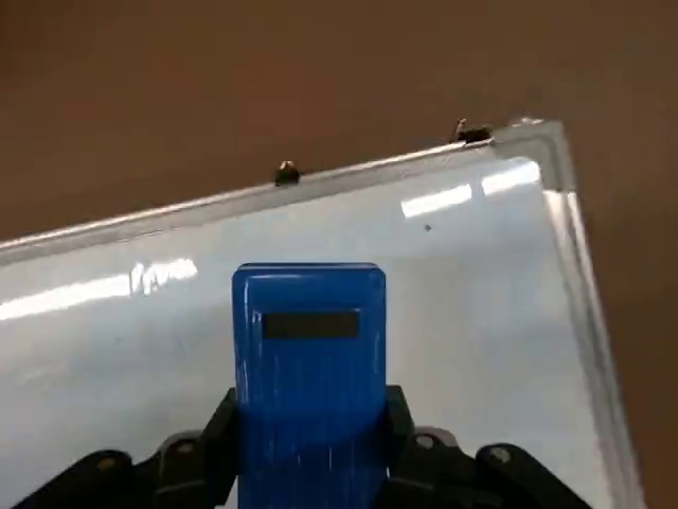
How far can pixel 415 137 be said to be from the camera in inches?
10.49

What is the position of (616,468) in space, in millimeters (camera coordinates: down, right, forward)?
(131, 171, 252)

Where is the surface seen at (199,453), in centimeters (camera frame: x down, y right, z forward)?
(5.1, -3.6, 10.5)

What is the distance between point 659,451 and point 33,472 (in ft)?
1.307

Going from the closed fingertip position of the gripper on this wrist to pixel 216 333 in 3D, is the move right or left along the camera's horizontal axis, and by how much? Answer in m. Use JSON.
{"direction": "left", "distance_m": 0.070}

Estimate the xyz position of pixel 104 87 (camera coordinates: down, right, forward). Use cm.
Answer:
(-11.3, -15.8, 27.2)

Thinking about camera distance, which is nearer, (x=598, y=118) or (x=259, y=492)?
(x=259, y=492)

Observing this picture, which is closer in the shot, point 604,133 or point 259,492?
point 259,492

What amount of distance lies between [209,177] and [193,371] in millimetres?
126

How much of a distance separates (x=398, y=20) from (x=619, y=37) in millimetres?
144

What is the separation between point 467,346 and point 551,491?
0.174m

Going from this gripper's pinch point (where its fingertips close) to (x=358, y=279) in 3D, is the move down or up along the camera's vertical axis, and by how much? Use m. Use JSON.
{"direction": "up", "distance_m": 0.047}

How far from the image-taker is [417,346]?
0.847ft

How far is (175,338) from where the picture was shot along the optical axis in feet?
0.854

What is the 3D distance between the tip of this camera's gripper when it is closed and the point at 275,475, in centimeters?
3.1

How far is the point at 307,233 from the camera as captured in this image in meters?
0.260

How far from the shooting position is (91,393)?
25.9 cm

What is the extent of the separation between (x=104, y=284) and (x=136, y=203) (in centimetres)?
5.6

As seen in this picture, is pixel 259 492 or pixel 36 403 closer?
pixel 259 492

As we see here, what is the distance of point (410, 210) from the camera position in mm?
258

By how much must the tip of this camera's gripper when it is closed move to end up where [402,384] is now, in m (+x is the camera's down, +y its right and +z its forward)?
(0.026, 0.047, 0.103)

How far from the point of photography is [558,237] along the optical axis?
256 millimetres

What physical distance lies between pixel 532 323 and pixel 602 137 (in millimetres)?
130

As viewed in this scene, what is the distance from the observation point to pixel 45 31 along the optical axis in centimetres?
27.4

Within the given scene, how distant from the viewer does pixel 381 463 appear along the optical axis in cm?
13.5
